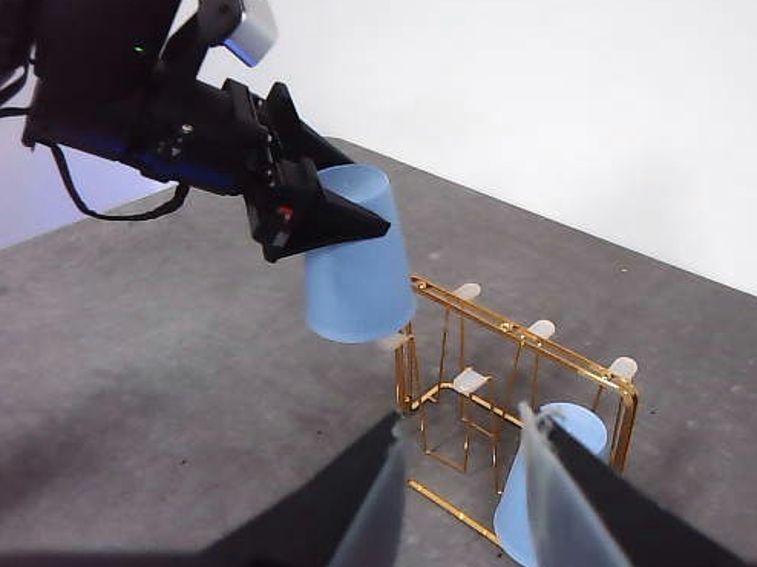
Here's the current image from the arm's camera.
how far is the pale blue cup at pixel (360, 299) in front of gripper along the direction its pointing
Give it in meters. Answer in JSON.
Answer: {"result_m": 0.321}
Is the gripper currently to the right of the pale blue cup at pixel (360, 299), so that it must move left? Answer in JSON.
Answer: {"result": true}
